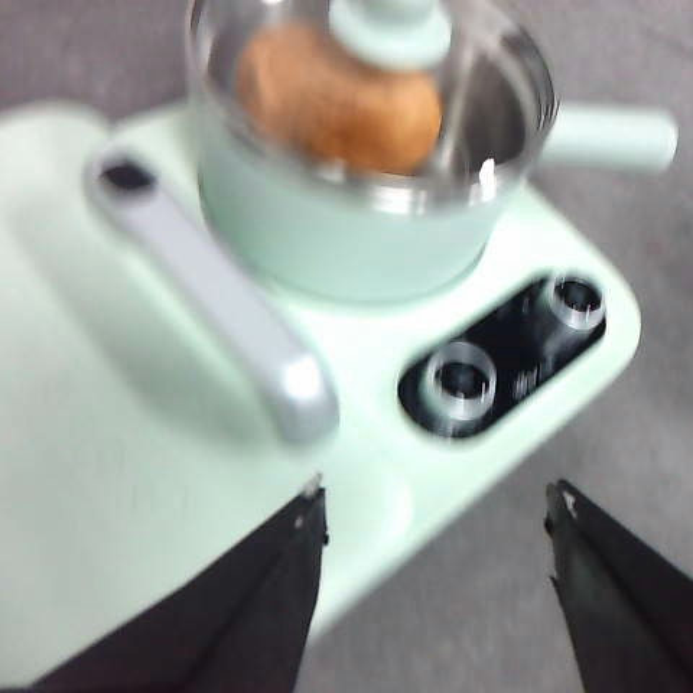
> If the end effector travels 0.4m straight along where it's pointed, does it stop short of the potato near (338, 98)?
no
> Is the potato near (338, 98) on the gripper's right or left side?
Left, judging by the image.
